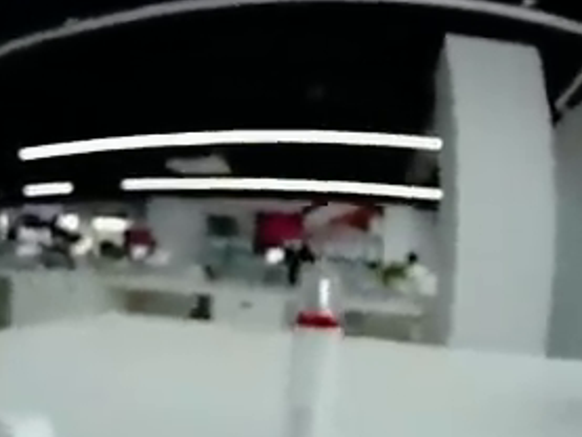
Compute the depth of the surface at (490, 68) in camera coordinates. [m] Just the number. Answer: 2.87
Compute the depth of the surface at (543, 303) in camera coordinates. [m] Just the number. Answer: 2.70
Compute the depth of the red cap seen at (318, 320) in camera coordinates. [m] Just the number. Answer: 0.37
